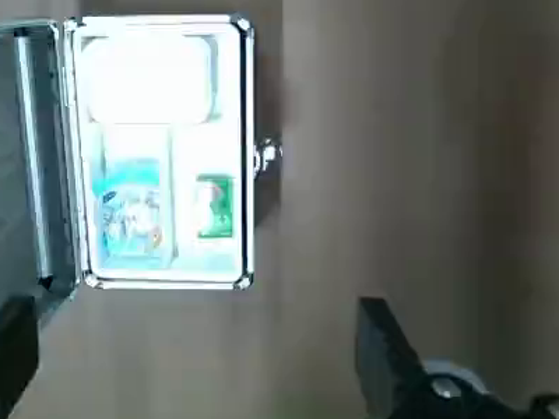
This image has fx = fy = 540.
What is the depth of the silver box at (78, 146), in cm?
50.4
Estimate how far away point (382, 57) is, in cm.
56.8
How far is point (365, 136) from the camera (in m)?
0.588
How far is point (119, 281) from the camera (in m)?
0.518
